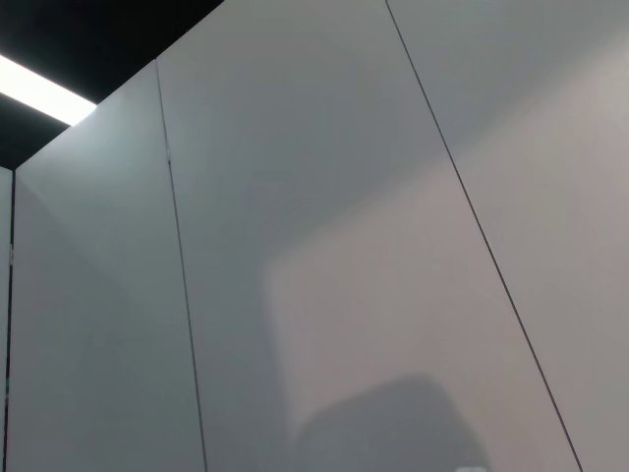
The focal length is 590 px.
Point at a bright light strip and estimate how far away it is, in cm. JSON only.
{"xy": [39, 90], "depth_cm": 289.8}
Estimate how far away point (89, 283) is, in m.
0.919
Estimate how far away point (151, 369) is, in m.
0.789
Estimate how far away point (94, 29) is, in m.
3.222
